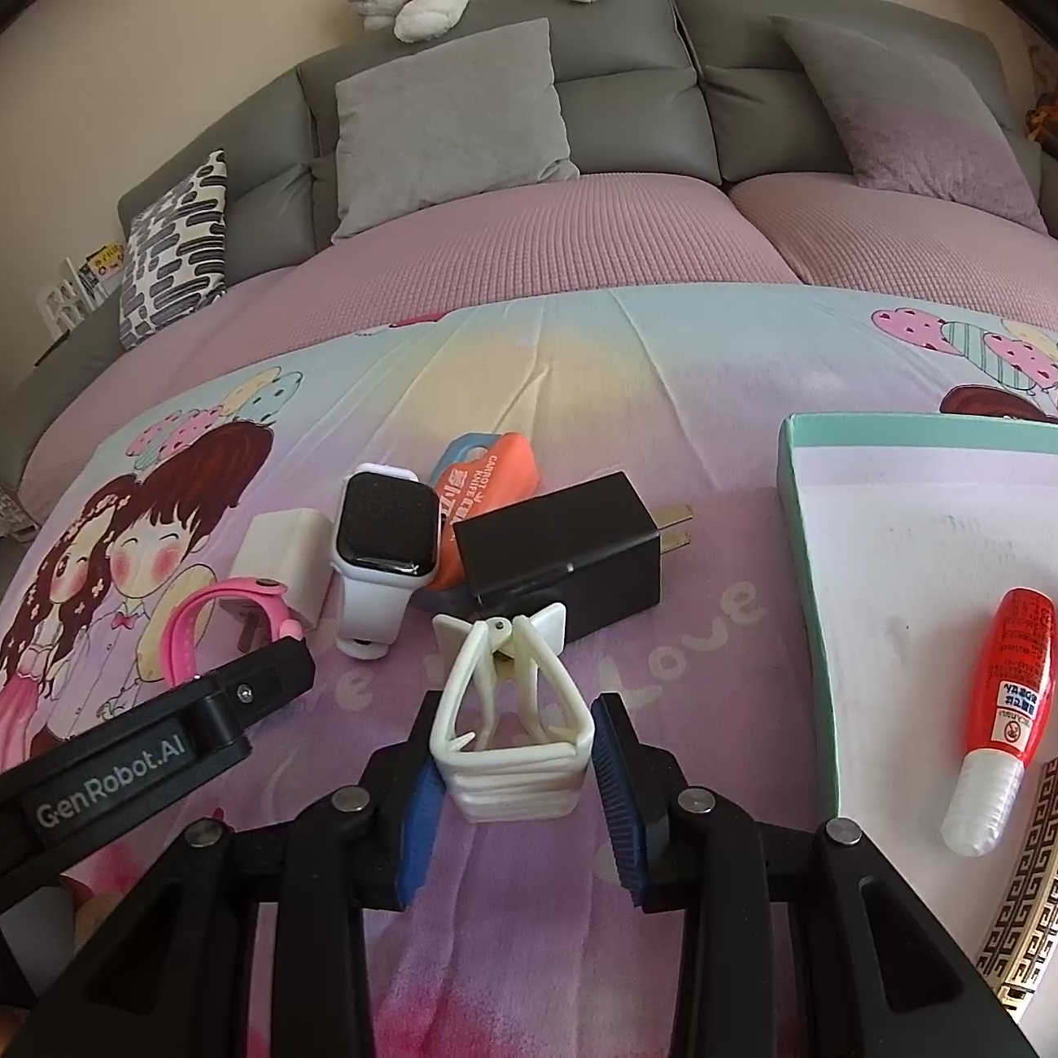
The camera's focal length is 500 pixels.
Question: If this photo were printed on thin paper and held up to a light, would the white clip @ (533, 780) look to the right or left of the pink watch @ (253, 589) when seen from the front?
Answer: Right.

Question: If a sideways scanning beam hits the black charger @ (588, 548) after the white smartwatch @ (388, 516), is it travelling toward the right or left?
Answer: Right.

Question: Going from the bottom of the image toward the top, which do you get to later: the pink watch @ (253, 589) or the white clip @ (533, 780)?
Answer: The pink watch.

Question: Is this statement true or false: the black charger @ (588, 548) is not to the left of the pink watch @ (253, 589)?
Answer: True.

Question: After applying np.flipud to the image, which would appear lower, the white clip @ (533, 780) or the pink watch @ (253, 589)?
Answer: The pink watch.

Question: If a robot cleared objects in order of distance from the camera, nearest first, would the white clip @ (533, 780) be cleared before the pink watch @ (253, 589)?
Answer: Yes.

